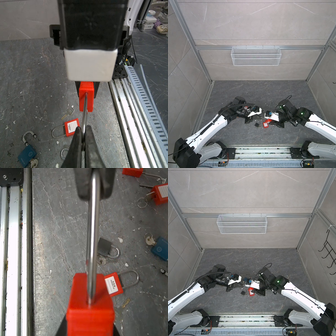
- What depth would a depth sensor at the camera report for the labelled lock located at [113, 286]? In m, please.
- 0.260 meters
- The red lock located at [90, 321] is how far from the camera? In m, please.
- 0.058 meters
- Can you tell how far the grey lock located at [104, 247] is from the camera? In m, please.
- 0.281 meters
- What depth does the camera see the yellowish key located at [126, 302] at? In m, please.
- 0.273 meters
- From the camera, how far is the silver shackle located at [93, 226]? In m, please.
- 0.055 meters
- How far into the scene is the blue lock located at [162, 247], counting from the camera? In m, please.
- 0.278 meters
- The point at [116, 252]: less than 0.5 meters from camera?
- yep
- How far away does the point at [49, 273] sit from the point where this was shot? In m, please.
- 0.286 meters
